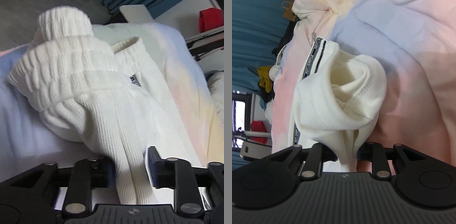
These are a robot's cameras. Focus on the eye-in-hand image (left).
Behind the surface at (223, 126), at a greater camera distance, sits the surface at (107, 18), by 103.2 centimetres.
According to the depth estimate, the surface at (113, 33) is 36.0 centimetres from the camera.
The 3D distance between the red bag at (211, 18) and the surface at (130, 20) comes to 74.4 centimetres.
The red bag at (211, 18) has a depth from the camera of 127.5 centimetres.
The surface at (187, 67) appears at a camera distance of 59.4 centimetres.
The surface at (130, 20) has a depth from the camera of 103.6 centimetres.
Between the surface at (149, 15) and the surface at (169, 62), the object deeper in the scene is the surface at (149, 15).
